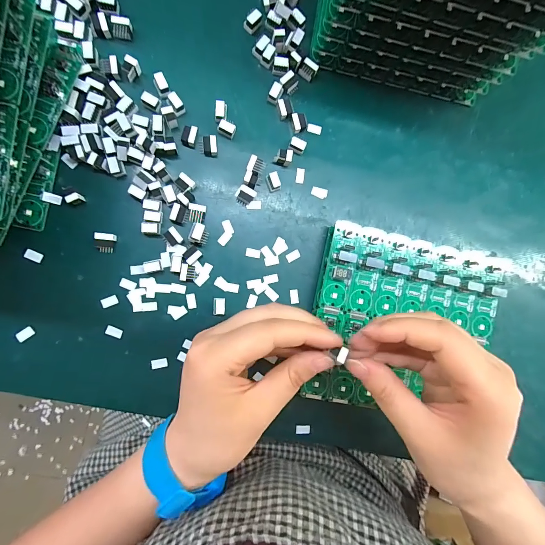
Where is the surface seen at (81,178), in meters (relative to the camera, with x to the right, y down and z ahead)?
(-0.142, -0.070, 0.238)

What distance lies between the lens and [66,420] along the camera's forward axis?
90.0 cm

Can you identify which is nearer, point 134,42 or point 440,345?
point 440,345

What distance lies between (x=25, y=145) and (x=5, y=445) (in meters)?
1.040

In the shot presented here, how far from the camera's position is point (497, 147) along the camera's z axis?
0.290m

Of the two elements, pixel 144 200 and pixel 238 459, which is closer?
pixel 238 459

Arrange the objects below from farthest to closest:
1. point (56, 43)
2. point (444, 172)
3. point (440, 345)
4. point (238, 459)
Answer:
point (444, 172), point (56, 43), point (238, 459), point (440, 345)

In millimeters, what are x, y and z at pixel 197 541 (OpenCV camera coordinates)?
(-38, 136, 162)

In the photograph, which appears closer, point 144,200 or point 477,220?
point 144,200

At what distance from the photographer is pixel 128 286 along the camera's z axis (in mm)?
240

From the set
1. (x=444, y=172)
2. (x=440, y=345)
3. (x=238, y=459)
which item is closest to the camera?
(x=440, y=345)

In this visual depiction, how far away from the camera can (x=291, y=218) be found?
0.261 meters

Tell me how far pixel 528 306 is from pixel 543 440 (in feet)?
0.410

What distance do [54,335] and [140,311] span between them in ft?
0.207

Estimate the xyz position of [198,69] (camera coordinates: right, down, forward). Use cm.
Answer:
(-5.8, -16.0, 25.1)

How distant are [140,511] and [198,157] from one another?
9.88 inches

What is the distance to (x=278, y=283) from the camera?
258 mm

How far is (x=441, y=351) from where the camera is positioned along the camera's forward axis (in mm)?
159

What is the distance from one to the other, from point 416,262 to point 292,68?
18.3 centimetres

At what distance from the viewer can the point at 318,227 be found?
26.4 centimetres

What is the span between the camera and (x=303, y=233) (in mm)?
262

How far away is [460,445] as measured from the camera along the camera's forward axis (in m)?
0.165

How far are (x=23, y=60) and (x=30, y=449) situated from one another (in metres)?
1.061
